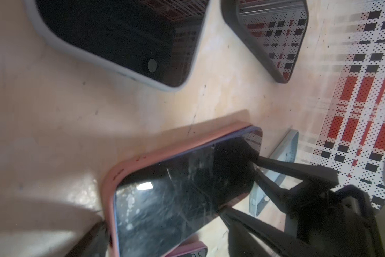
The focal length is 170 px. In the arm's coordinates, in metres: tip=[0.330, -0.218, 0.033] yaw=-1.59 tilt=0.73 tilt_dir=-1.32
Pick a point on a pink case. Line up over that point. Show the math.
Pink case: at (109, 195)
Where the gripper would land: (150, 220)
Error right in the image ~ -0.021 m
Error up in the image ~ 0.024 m
Image right, in the arm's axes = (cos(yaw), sin(yaw)) = (cos(-1.59), sin(-1.59)) = (-0.019, -1.000)
Image up, in the arm's axes = (-sin(yaw), cos(yaw)) = (1.000, -0.019)
Move = error right * image right + error up * image up = -0.021 * (-0.019, -1.000) + 0.024 * (1.000, -0.019) = (0.024, 0.021) m
Target = tip + move = (0.330, -0.218) + (0.024, 0.021) = (0.354, -0.197) m
Distance to move = sqrt(0.024**2 + 0.021**2) = 0.032 m
Lined up to begin with (within 0.02 m)? 0.032 >= 0.02, so no
